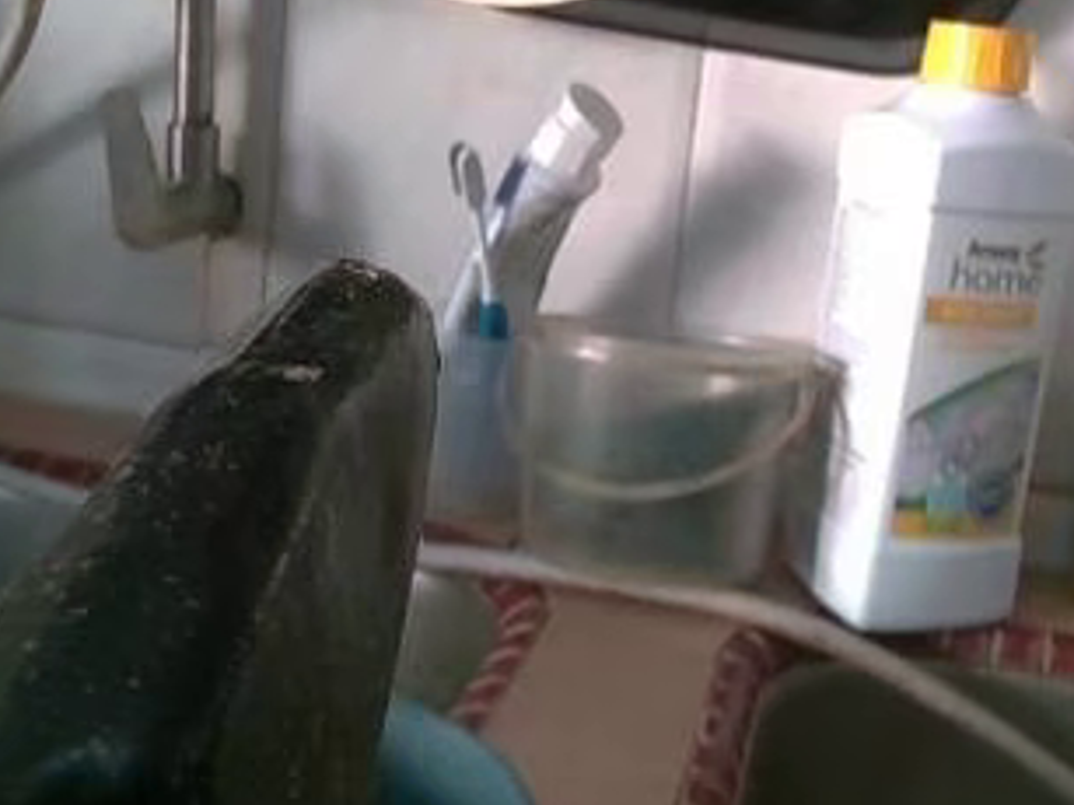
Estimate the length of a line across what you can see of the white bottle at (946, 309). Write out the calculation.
True span: about 22.6 cm
Opposite edges: (910, 626), (979, 28)
Apparent span = sqrt((979 - 910)^2 + (626 - 28)^2) = 602 px
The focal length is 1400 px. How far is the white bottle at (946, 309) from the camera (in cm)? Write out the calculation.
Depth = focal length * true span / apparent span = 1400 * 22.6 / 602 = 52.6 cm
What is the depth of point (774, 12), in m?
0.564
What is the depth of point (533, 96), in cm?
62.3
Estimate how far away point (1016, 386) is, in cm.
52.6
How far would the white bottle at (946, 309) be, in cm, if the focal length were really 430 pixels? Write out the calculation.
Depth = focal length * true span / apparent span = 430 * 22.6 / 602 = 16.1 cm
